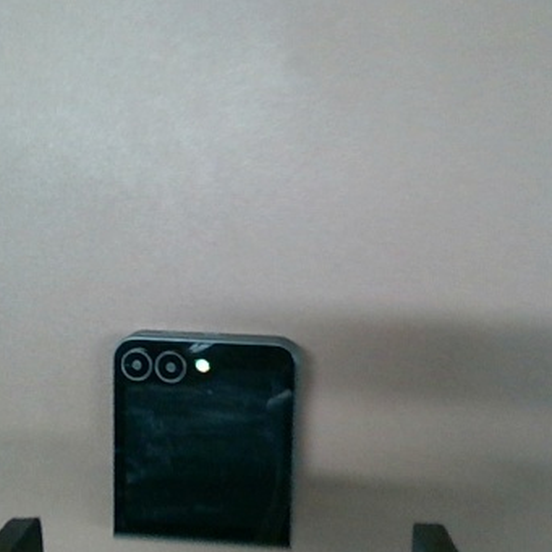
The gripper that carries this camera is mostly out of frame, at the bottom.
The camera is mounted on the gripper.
Operator: The small squarish black phone located at column 204, row 441 right of the gripper? Return a boolean.
Robot: false
Operator: how much further forward from the gripper tips to the small squarish black phone located at column 204, row 441
I need it in inches. Number only.
Robot: 3.0
